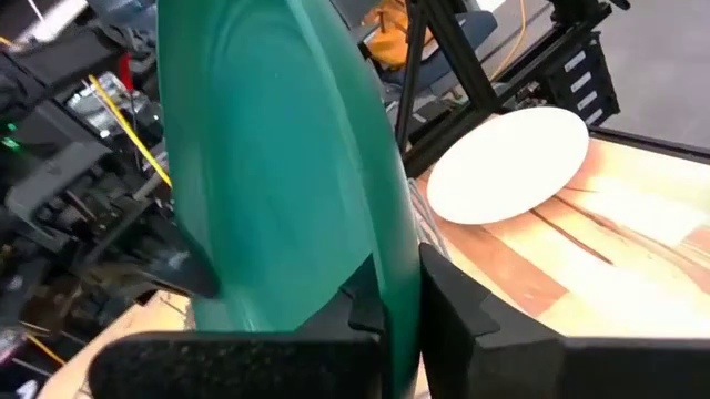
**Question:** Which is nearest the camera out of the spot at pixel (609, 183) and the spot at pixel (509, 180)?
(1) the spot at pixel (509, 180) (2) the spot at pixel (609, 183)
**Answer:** (2) the spot at pixel (609, 183)

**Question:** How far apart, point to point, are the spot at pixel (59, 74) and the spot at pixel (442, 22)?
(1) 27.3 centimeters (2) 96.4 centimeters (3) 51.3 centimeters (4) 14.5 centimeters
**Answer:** (3) 51.3 centimeters

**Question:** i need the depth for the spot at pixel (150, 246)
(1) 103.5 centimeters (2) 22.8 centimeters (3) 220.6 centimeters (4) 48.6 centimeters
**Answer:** (2) 22.8 centimeters

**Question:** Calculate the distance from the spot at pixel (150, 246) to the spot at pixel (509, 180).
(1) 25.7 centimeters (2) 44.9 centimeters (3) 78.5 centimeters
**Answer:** (2) 44.9 centimeters

